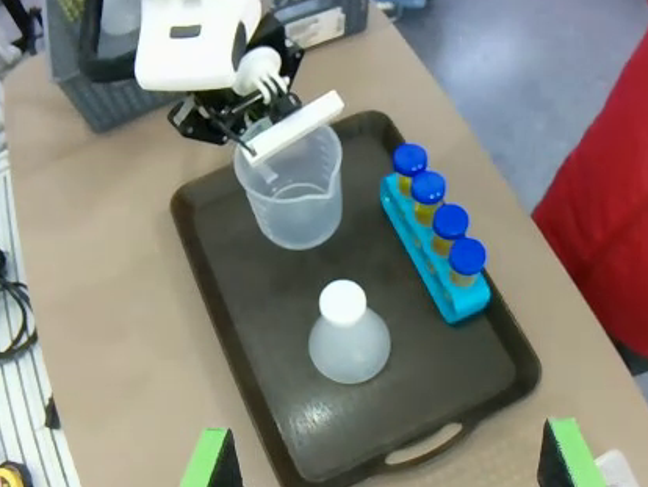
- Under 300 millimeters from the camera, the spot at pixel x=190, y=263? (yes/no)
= no
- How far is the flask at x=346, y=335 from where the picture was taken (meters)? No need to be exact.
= 0.49
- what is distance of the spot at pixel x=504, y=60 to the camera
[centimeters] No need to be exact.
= 196
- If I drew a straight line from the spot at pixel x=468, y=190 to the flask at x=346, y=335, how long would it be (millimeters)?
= 271
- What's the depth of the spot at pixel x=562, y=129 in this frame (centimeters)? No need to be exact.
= 180
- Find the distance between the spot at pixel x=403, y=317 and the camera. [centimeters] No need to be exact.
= 60
